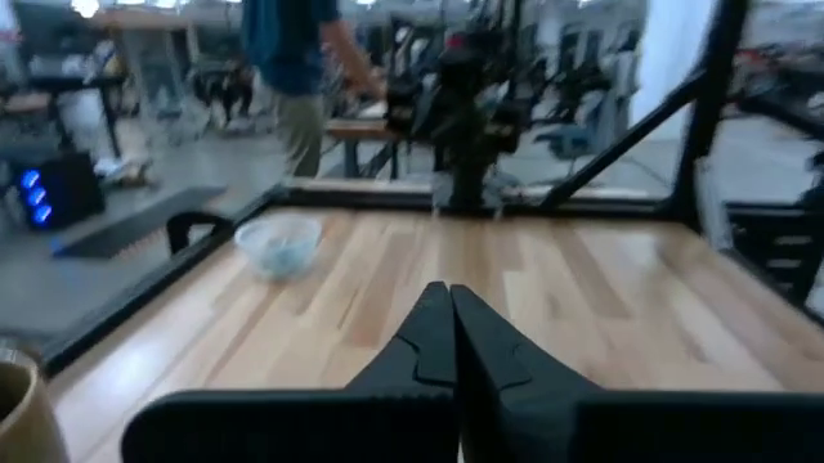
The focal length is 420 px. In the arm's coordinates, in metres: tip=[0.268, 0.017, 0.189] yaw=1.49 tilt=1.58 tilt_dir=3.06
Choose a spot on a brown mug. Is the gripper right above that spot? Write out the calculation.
Brown mug: at (21, 390)
Going straight down, the gripper lands: below the picture
Error right in the picture ≈ -0.214 m
Error up in the picture ≈ 0.077 m
Picture right, in the arm's axes = (cos(yaw), sin(yaw)) = (cos(1.49), sin(1.49)) = (0.081, 0.997)
Picture up, in the arm's axes = (-sin(yaw), cos(yaw)) = (-0.997, 0.081)
Move = error right × picture right + error up × picture up = -0.214 × (0.081, 0.997) + 0.077 × (-0.997, 0.081) = (-0.094, -0.207) m
Goal = tip + move = (0.268, 0.017) + (-0.094, -0.207) = (0.174, -0.190) m
Distance to move = √((-0.094)² + (-0.207)²) = 0.227 m
Lined up (within 0.02 m)? 0.227 ≥ 0.02, so no
